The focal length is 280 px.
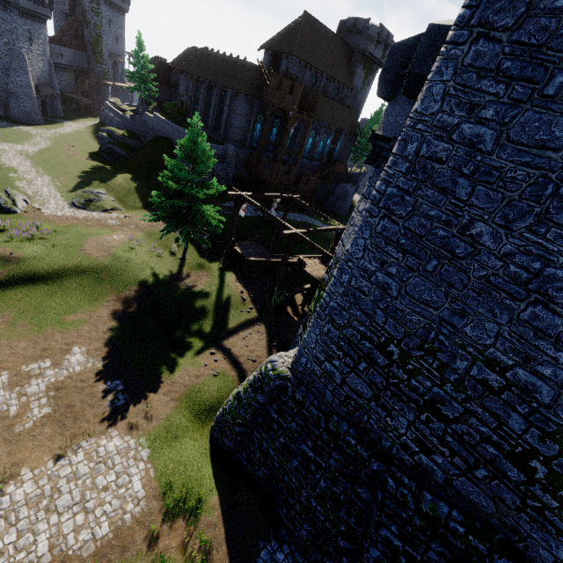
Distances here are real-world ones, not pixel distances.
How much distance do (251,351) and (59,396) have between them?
9665mm

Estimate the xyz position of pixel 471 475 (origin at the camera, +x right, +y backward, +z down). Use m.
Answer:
(4.59, -6.79, 4.68)

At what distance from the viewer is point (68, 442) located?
1124 centimetres

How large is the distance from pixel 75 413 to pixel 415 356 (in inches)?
554

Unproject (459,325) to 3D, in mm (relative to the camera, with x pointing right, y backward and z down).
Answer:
(4032, -6371, 1005)

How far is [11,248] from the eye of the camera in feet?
60.5

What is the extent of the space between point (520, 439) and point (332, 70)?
5162 centimetres

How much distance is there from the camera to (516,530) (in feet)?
20.8

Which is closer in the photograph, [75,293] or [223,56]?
[75,293]

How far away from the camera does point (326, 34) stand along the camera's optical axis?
4194cm

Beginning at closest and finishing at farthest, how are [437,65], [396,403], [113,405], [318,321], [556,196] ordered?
[556,196] < [437,65] < [396,403] < [318,321] < [113,405]

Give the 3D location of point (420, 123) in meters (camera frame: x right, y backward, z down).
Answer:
(3.05, -6.20, -3.48)

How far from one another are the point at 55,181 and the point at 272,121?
2660 cm

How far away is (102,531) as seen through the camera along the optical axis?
9336 mm

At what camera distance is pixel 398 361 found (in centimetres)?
756

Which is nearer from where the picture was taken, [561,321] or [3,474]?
[561,321]

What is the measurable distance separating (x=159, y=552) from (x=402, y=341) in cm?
1048

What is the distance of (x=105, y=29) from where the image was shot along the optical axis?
5984 cm

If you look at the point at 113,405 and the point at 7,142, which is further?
the point at 7,142

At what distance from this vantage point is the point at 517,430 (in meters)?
5.97

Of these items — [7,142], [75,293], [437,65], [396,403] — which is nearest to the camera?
[437,65]

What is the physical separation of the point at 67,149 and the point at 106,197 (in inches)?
716

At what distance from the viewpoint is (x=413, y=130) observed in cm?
635
